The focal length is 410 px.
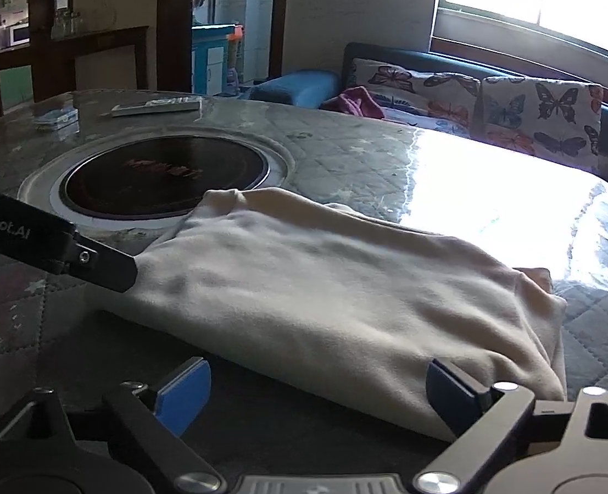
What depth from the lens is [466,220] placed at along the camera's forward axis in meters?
0.36

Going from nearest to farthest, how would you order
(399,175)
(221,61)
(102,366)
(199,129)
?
(102,366)
(399,175)
(199,129)
(221,61)

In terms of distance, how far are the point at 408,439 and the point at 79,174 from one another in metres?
0.43

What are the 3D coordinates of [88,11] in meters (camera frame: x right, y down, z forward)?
(-1.524, -1.669, 2.224)

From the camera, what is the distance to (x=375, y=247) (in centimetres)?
27.2

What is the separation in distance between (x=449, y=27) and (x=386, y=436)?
267.1cm

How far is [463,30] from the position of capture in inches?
85.91

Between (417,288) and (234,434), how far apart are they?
0.437 ft

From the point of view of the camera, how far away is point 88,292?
0.724ft

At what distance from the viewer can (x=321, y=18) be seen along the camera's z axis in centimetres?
190.8

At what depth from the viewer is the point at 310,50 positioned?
6.603 ft

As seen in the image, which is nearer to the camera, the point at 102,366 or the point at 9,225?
the point at 9,225

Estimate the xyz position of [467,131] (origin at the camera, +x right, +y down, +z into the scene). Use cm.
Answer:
(72.6, -52.7, 167.3)

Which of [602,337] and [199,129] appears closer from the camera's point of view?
[602,337]

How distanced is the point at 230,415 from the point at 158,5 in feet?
8.75

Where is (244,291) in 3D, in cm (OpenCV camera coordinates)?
(-3.2, 2.4, 21.7)

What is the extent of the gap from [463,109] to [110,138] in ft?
5.26

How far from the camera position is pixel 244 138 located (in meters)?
0.53

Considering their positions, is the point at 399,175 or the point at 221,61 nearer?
the point at 399,175

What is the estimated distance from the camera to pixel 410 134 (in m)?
0.60

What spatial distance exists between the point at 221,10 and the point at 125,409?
467.5 cm

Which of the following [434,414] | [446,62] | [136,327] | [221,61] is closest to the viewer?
[434,414]

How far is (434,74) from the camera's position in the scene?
5.549 feet
